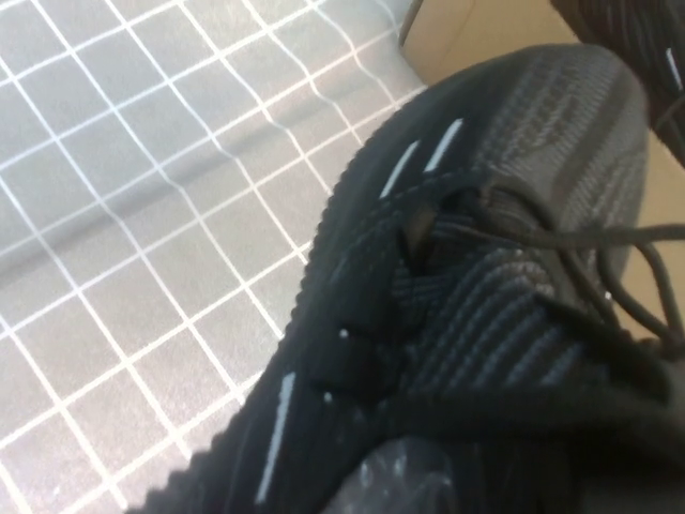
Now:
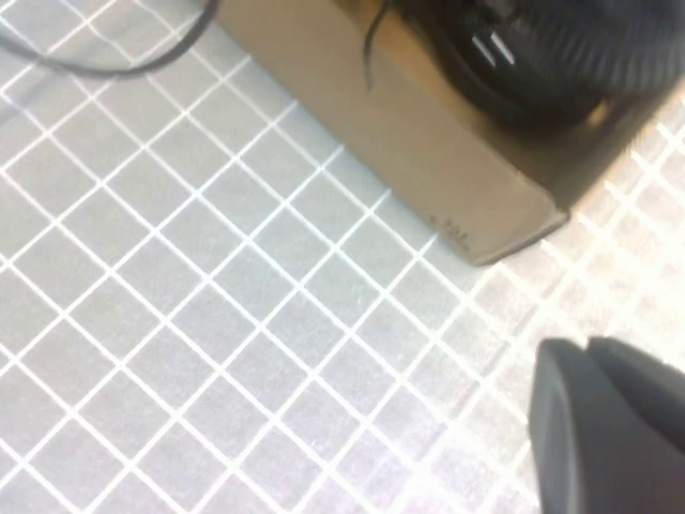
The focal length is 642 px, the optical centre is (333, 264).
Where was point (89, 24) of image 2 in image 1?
[309, 84]
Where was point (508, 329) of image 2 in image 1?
out of view
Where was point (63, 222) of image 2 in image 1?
[253, 287]
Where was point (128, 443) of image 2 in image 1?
out of view
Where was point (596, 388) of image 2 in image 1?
on the gripper
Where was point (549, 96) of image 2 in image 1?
out of view
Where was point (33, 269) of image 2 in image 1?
[214, 333]
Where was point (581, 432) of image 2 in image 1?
on the gripper
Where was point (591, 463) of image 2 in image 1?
on the gripper
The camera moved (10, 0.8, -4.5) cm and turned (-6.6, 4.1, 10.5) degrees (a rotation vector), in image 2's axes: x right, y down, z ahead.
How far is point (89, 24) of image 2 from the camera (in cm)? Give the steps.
Same point in image 1: (309, 84)
Lens distortion: small
Corrected for the turn = (309, 84) rotated by (6.6, -4.1, -10.5) degrees = (220, 12)
Shift in x = 220 − 89 = 131 px
Pixels from centre = 220 − 333 = -113 px
Depth = (focal length × move right − pixels from centre × move ahead) ÷ shift = (642 × 10 − (-113) × (-4.5)) ÷ 131 = (6420 − 508.5) ÷ 131 = 5911.5 ÷ 131 = 45.1 cm
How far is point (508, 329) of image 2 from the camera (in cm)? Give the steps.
Same point in image 1: out of view, so can't triangulate
Depth ≈ 46.8 cm
